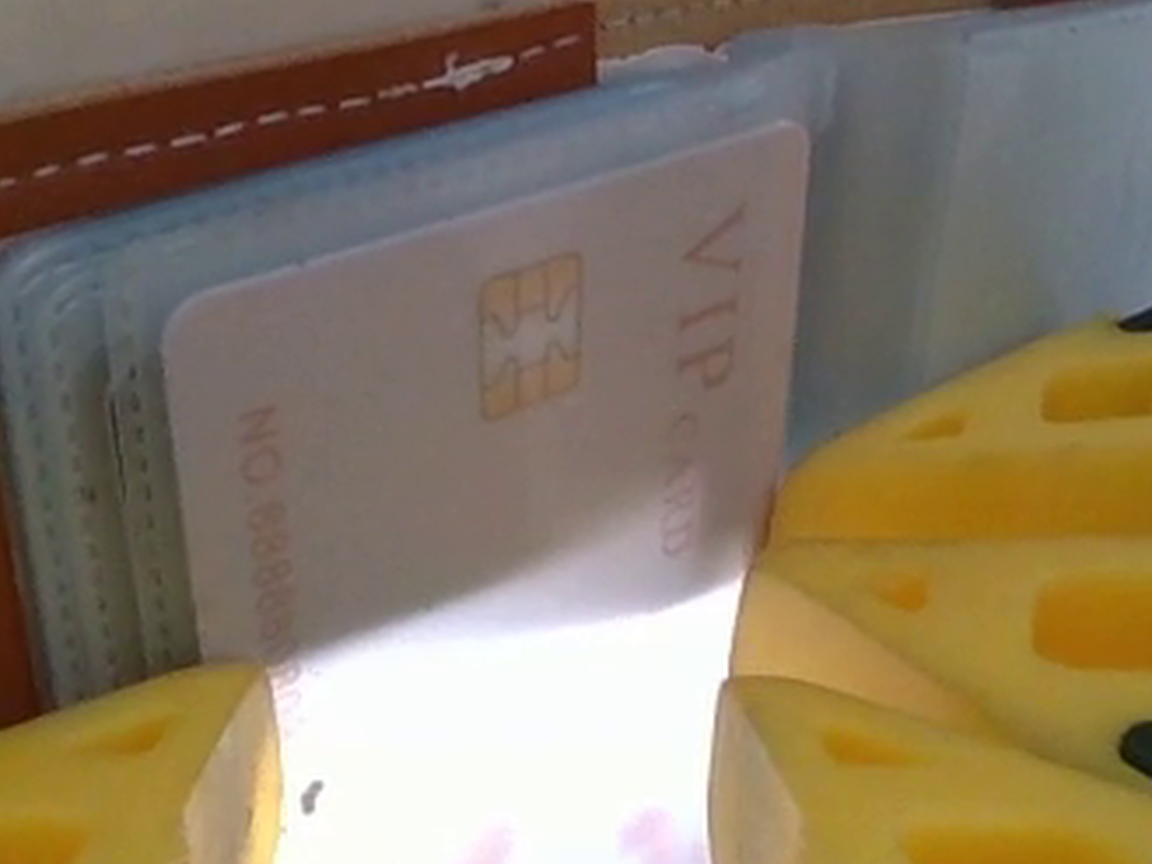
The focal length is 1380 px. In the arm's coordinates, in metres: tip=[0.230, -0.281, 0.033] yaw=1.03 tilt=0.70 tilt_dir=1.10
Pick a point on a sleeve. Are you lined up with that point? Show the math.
Sleeve: at (1101, 187)
Going straight down, the gripper lands at: (407, 664)
Error right in the picture: about 0.076 m
Error up in the picture: about 0.021 m
Picture right, in the arm's axes = (cos(yaw), sin(yaw)) = (cos(1.03), sin(1.03)) = (0.515, 0.857)
Picture up, in the arm's axes = (-sin(yaw), cos(yaw)) = (-0.857, 0.515)
Move = error right * picture right + error up * picture up = 0.076 * (0.515, 0.857) + 0.021 * (-0.857, 0.515) = (0.021, 0.076) m
New position = tip + move = (0.230, -0.281) + (0.021, 0.076) = (0.251, -0.205) m
Length of the move = sqrt(0.021^2 + 0.076^2) = 0.079 m
Lined up (within 0.02 m)? 0.079 >= 0.02, so no
